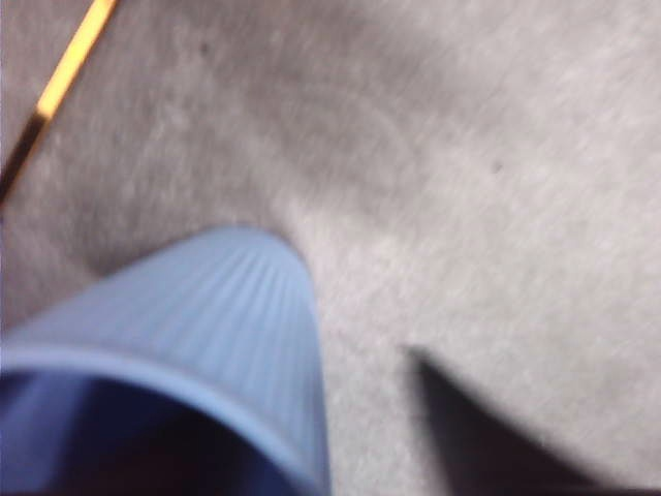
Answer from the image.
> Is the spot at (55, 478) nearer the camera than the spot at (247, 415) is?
yep
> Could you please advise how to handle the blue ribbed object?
Hold it gently, without squeezing hard
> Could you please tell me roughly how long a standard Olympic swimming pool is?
50 metres
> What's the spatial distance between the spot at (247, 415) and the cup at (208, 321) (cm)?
2.8 cm
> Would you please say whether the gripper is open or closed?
It appears to be open, though only part of it is clearly in view.
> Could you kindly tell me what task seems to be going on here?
Probably picking up or moving a cup
